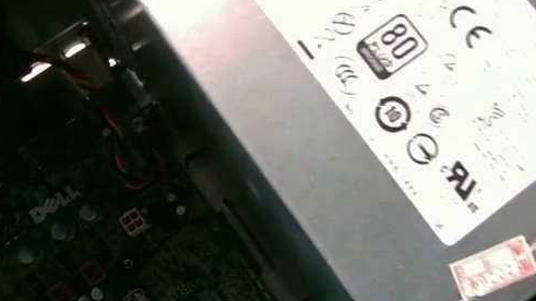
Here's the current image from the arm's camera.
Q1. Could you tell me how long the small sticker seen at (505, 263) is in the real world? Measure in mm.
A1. 15 mm

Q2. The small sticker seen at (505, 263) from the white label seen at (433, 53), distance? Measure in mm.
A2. 41 mm

